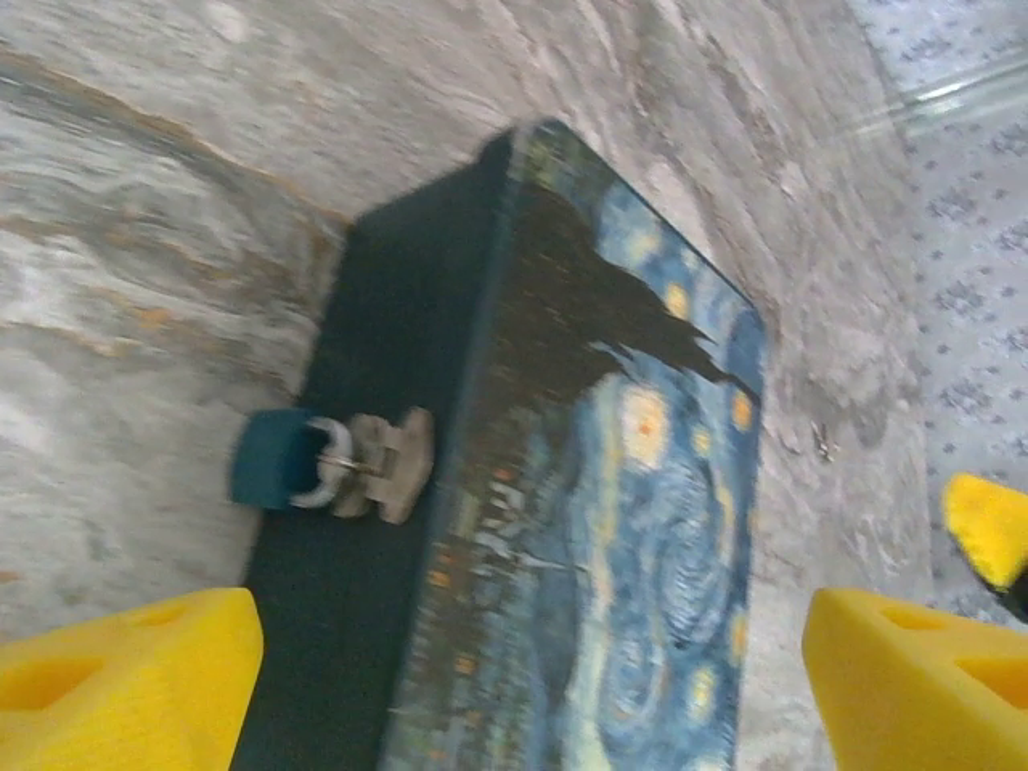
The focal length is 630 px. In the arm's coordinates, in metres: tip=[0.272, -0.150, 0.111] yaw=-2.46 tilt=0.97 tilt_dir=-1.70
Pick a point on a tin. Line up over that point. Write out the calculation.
Tin: pixel (611, 484)
Spot straight below the gripper: (407, 598)
Error right in the image ≈ 0.053 m
Error up in the image ≈ 0.020 m
Image right, in the arm's axes = (cos(yaw), sin(yaw)) = (cos(-2.46), sin(-2.46)) = (-0.777, -0.630)
Image up, in the arm's axes = (-sin(yaw), cos(yaw)) = (0.630, -0.777)
Move = error right * image right + error up * image up = 0.053 * (-0.777, -0.630) + 0.020 * (0.630, -0.777) = (-0.029, -0.049) m
Target = tip + move = (0.272, -0.150) + (-0.029, -0.049) = (0.243, -0.199) m
Length of the move = sqrt((-0.029)^2 + (-0.049)^2) = 0.057 m
Lined up before the move (within 0.02 m)? 0.057 >= 0.02, so no
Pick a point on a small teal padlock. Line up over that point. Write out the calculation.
Small teal padlock: pixel (277, 458)
Spot straight below the gripper: (407, 598)
Error right in the image ≈ -0.004 m
Error up in the image ≈ 0.027 m
Image right, in the arm's axes = (cos(yaw), sin(yaw)) = (cos(-2.46), sin(-2.46)) = (-0.777, -0.630)
Image up, in the arm's axes = (-sin(yaw), cos(yaw)) = (0.630, -0.777)
Move = error right * image right + error up * image up = -0.004 * (-0.777, -0.630) + 0.027 * (0.630, -0.777) = (0.020, -0.018) m
Target = tip + move = (0.272, -0.150) + (0.020, -0.018) = (0.292, -0.168) m
Length of the move = sqrt(0.020^2 + (-0.018)^2) = 0.027 m
Lined up before the move (within 0.02 m)? 0.027 >= 0.02, so no
